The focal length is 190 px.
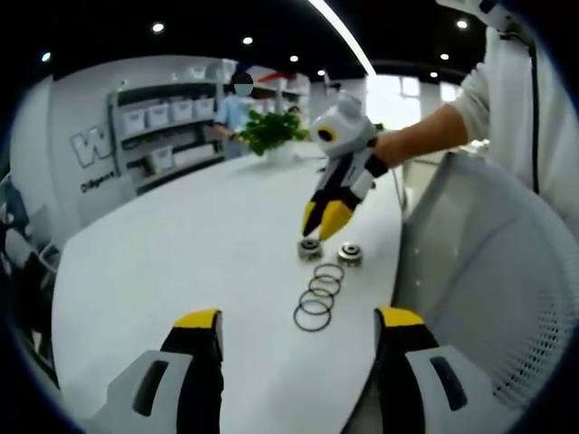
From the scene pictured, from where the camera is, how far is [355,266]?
0.930ft

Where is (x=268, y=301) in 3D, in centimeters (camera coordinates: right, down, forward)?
(-3.5, 10.4, 23.6)

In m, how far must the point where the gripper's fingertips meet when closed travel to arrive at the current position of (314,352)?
0.097

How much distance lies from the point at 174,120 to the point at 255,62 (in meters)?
2.567

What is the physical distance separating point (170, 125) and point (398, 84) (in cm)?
507.1

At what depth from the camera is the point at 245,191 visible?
0.642 meters

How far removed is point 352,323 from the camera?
197 millimetres

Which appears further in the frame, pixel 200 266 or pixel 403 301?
pixel 200 266

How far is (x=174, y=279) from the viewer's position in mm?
271

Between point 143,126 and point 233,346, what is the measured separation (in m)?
2.417

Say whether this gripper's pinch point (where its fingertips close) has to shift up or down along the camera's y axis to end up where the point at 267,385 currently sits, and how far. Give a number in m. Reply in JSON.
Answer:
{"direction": "down", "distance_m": 0.100}

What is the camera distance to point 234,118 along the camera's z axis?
5.429 feet

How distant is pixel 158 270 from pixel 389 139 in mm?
462

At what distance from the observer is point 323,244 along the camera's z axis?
13.44 inches

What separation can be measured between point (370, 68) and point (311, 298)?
5.278 m

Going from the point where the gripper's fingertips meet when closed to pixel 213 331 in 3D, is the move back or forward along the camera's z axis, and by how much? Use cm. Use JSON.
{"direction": "back", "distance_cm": 3.7}

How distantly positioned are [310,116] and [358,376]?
5.555m

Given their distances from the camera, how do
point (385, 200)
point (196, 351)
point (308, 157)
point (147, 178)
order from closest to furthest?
point (196, 351) < point (385, 200) < point (308, 157) < point (147, 178)

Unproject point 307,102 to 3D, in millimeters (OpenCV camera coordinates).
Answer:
(305, -2976, 4125)

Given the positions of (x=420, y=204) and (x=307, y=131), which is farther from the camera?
(x=307, y=131)

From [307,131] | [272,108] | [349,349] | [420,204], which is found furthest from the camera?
[272,108]

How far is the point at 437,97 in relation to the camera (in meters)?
3.053

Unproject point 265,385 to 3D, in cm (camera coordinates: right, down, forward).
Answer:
(-2.9, 15.9, 13.5)

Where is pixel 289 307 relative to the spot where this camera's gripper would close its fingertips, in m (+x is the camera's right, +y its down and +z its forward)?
(-0.010, 0.049, 0.110)

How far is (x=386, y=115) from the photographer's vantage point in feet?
12.892

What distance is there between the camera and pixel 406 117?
3705mm

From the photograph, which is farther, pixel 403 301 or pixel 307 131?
pixel 307 131
